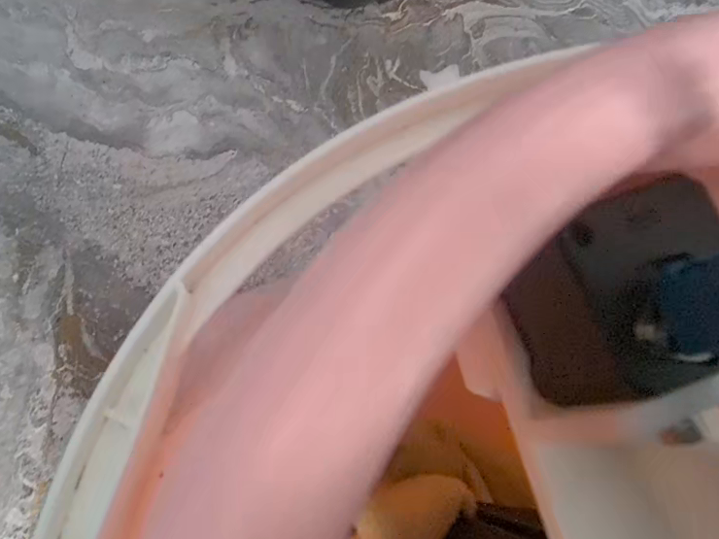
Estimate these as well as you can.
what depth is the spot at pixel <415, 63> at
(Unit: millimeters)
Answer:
299
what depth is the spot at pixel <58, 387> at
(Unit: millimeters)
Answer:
207
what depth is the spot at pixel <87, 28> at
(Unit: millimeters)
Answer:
224
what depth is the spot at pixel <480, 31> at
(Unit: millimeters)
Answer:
319
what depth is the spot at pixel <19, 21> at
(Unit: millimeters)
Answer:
210
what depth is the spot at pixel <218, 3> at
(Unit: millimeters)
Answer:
253
